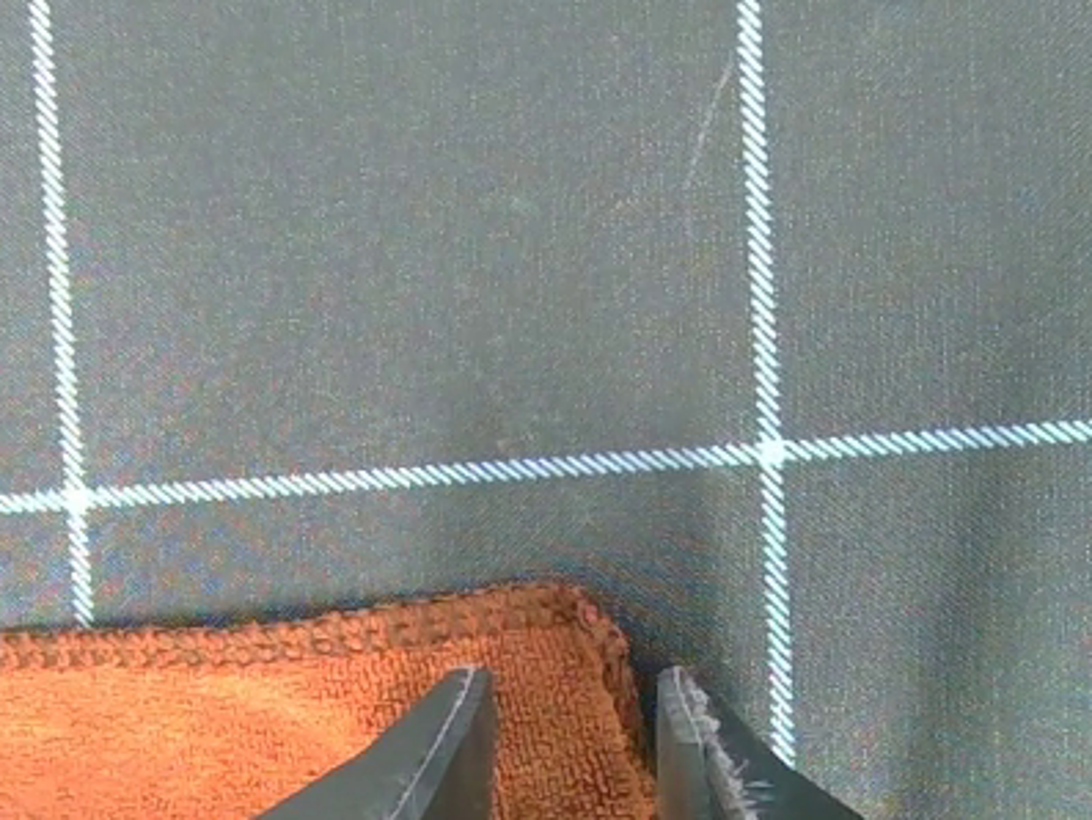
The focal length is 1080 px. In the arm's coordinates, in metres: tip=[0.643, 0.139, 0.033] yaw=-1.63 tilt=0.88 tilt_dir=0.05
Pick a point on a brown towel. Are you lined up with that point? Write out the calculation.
Brown towel: pixel (125, 749)
Spot straight below the gripper: (574, 697)
Error right in the image ≈ -0.069 m
Error up in the image ≈ -0.010 m
Image right, in the arm's axes = (cos(yaw), sin(yaw)) = (cos(-1.63), sin(-1.63)) = (-0.059, -0.998)
Image up, in the arm's axes = (-sin(yaw), cos(yaw)) = (0.998, -0.059)
Move = error right · image right + error up · image up = -0.069 · (-0.059, -0.998) + (-0.010) · (0.998, -0.059) = (-0.006, 0.069) m
Target = tip + move = (0.643, 0.139) + (-0.006, 0.069) = (0.637, 0.208) m
Length of the move = √((-0.006)² + 0.069²) = 0.069 m
Lined up (within 0.02 m)? 0.069 ≥ 0.02, so no
